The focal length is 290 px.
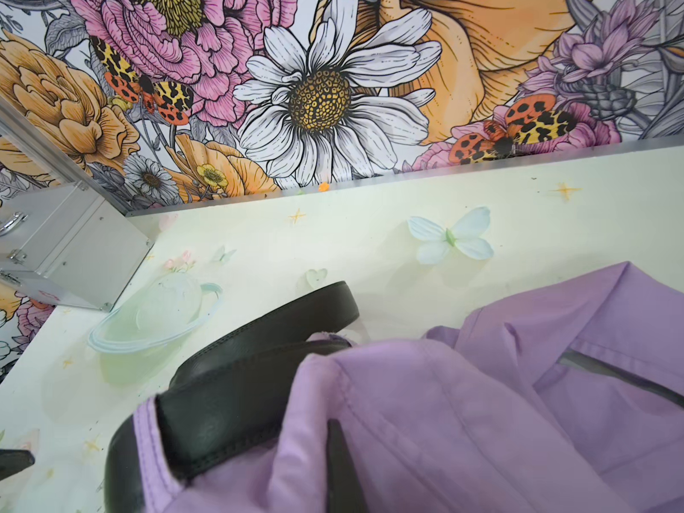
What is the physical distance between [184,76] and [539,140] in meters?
0.540

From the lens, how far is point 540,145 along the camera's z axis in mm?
453

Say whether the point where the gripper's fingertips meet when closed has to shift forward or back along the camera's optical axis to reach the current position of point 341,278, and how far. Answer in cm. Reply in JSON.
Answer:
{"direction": "forward", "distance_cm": 31.4}

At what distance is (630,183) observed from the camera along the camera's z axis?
372 mm

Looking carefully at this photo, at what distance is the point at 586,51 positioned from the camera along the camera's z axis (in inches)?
14.19

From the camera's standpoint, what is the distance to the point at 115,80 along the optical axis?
454mm

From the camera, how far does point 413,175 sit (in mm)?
487

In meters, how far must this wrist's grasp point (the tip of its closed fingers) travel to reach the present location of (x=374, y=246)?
0.342

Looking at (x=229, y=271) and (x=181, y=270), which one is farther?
(x=181, y=270)

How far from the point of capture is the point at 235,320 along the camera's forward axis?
16.31 inches

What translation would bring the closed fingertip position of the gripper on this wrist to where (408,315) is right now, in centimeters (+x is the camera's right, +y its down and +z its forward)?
(8.5, 1.2, 25.7)

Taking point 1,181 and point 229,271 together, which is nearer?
point 229,271

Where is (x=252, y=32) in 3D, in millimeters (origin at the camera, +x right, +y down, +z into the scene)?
(-120, -275, 381)

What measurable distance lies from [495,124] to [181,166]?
1.879ft

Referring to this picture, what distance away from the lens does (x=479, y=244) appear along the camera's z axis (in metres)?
0.378

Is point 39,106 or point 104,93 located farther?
point 39,106

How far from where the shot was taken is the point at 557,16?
33.9 cm

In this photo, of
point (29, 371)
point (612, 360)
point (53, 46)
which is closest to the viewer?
point (612, 360)

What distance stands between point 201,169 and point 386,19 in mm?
420

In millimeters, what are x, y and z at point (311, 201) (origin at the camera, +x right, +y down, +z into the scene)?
(-57, -91, 518)

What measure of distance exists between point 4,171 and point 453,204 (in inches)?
33.56

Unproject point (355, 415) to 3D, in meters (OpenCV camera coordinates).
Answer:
(0.004, 0.052, 0.099)

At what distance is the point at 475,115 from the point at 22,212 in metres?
0.728

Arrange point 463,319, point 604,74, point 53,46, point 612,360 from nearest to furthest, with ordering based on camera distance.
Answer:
point 612,360 → point 463,319 → point 604,74 → point 53,46

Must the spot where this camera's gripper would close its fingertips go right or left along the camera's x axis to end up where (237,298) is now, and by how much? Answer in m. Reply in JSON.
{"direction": "left", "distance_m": 0.160}

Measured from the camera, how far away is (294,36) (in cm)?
37.9

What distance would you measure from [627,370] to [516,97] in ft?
1.055
